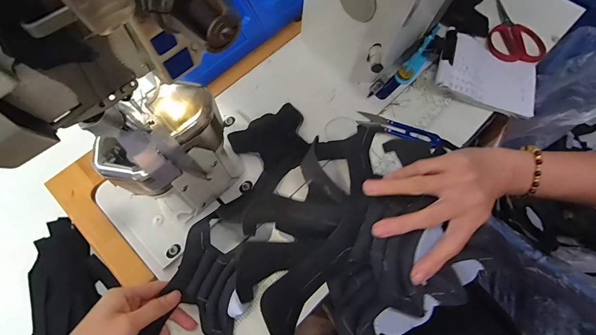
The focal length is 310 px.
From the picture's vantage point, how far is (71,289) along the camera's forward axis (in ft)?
1.170

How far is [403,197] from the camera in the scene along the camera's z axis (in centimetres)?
27.7

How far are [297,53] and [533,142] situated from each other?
0.460 metres

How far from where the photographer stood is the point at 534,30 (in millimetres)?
523

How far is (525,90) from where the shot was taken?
47.6 cm

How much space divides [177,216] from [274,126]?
17.0 centimetres

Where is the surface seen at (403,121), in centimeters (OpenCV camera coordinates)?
(15.4, -6.7, 45.4)

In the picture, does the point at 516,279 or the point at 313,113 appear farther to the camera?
the point at 516,279

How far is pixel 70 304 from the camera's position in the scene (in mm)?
352

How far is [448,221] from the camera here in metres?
0.266

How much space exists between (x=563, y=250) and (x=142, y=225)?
32.41 inches

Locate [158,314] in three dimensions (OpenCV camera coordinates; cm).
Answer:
(-14.1, 14.9, 31.3)

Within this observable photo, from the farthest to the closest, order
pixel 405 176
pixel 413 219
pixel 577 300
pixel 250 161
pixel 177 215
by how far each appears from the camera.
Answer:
1. pixel 577 300
2. pixel 250 161
3. pixel 177 215
4. pixel 405 176
5. pixel 413 219

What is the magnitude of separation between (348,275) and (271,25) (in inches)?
15.09

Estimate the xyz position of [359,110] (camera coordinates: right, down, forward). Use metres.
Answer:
(0.091, -0.085, 0.457)

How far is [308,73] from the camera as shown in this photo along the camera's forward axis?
1.523ft

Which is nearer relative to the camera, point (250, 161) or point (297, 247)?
point (297, 247)

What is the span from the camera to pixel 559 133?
55.6 centimetres

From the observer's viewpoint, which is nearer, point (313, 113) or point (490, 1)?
point (313, 113)

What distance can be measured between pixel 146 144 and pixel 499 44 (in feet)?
1.819

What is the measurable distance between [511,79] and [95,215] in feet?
2.069

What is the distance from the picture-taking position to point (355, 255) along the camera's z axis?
10.12 inches

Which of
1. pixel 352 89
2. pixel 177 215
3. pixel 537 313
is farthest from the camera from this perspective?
pixel 537 313
